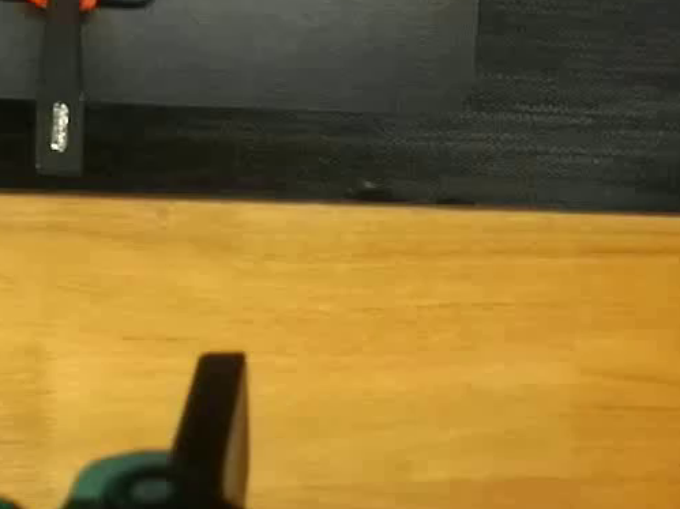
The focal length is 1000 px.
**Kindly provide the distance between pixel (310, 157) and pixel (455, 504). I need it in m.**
Around 0.77 meters, point to point.

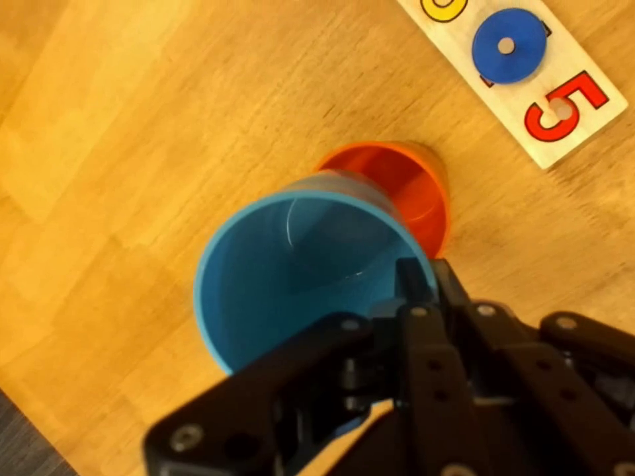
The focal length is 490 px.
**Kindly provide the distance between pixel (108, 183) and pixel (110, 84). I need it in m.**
Around 0.08 meters, point to point.

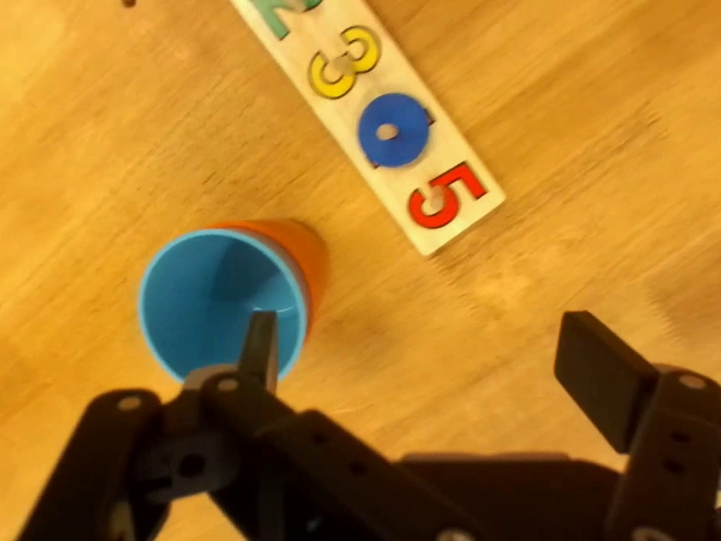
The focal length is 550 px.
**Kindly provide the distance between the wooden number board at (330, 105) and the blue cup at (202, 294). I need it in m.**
Around 0.13 meters, point to point.

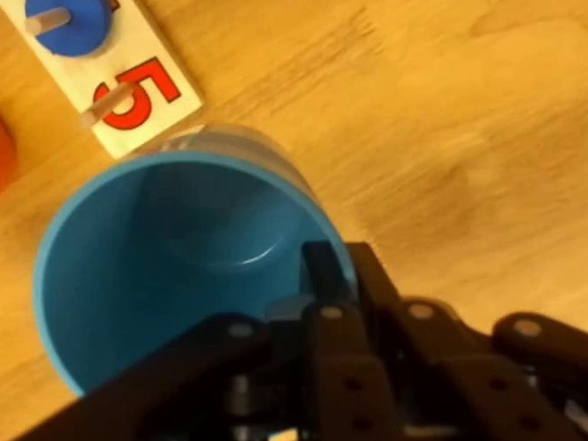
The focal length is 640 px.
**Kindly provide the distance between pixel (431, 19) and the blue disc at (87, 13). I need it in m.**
Around 0.15 meters, point to point.

